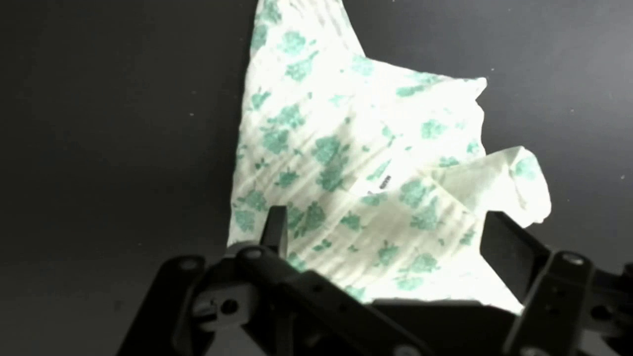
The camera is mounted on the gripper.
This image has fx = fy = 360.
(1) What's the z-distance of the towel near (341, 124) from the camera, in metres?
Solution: 0.181 metres
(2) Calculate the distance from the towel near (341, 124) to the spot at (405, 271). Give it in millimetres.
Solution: 81 millimetres
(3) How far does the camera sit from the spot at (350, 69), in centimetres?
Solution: 18.6 centimetres
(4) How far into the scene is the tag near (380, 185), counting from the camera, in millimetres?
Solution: 180 millimetres
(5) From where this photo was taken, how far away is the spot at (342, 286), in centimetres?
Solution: 19.0 centimetres
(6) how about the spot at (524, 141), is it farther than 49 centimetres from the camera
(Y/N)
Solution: N
